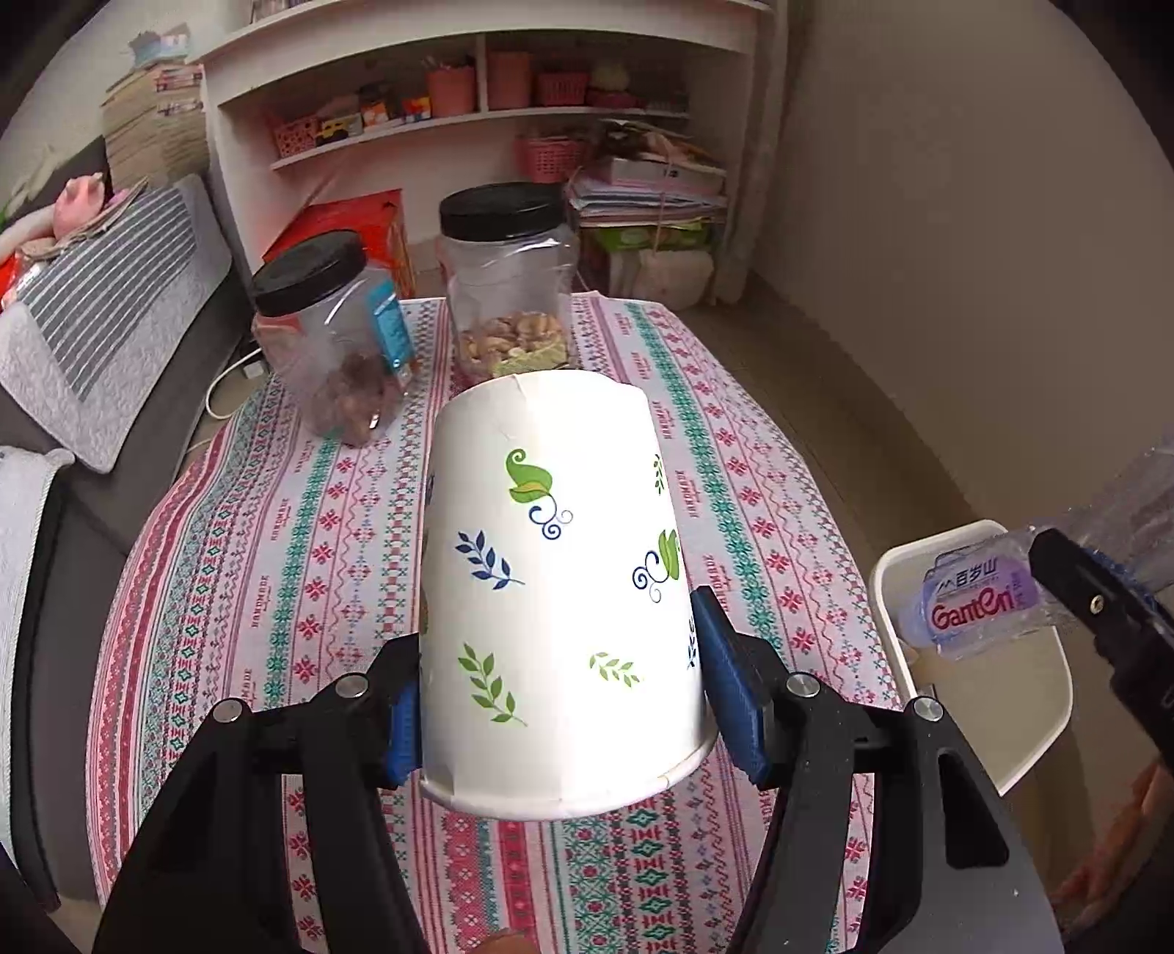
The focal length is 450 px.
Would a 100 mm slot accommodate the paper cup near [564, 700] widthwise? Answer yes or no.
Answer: yes
